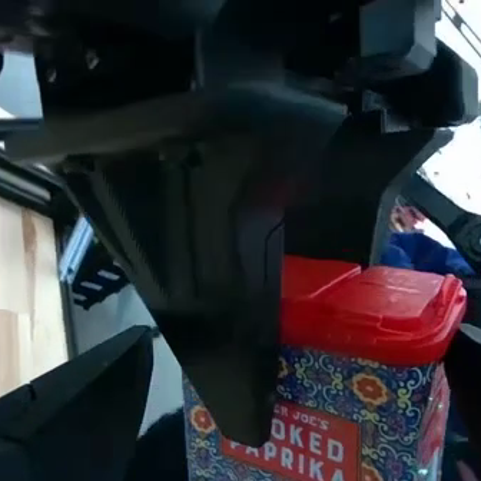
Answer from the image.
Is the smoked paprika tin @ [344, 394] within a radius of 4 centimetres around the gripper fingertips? Yes.
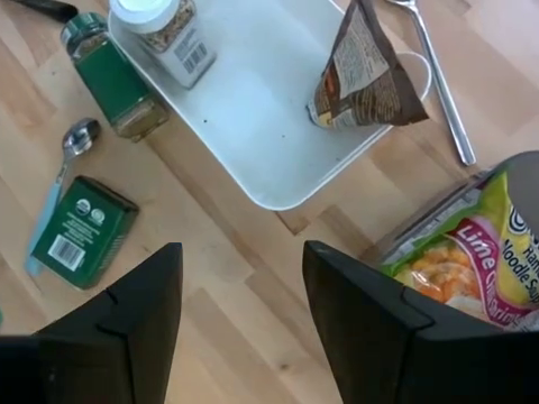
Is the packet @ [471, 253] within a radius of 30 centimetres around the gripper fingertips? Yes.
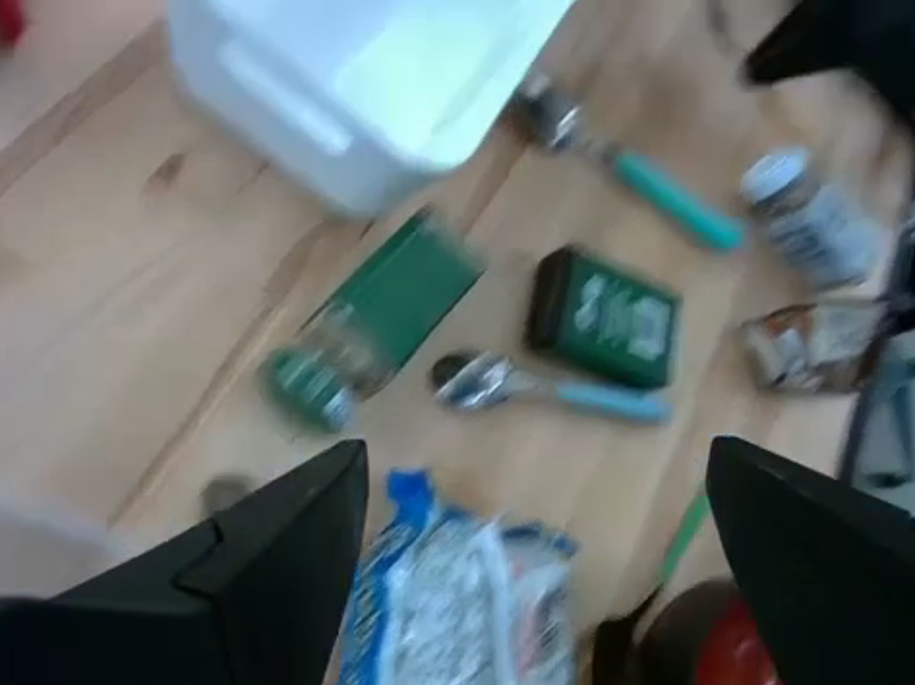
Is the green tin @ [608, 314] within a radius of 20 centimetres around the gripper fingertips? No.
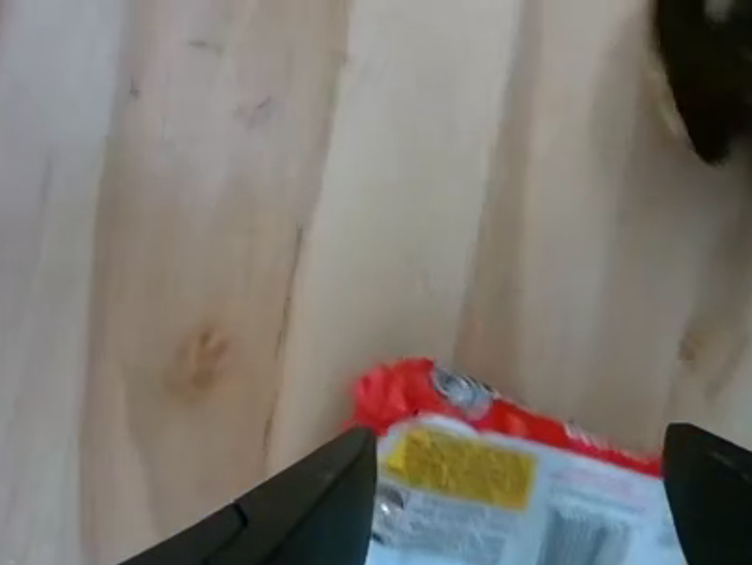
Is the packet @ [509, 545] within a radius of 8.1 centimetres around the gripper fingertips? Yes.
